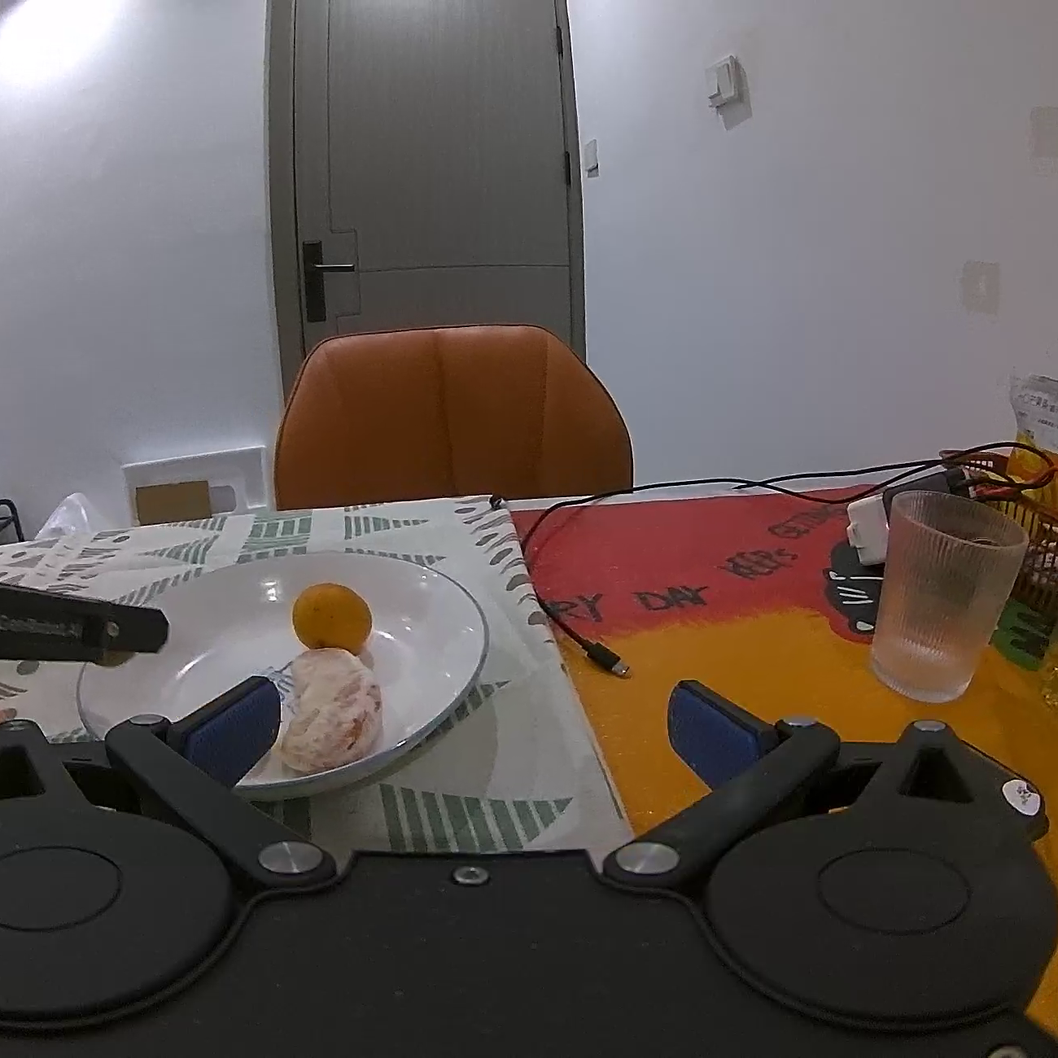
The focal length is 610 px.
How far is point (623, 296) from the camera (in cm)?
143.3
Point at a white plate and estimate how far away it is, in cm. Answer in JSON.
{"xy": [229, 622], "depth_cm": 34.3}
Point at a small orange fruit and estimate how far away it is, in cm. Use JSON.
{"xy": [329, 615], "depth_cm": 31.2}
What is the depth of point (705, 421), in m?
1.138
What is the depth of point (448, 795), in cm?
23.7
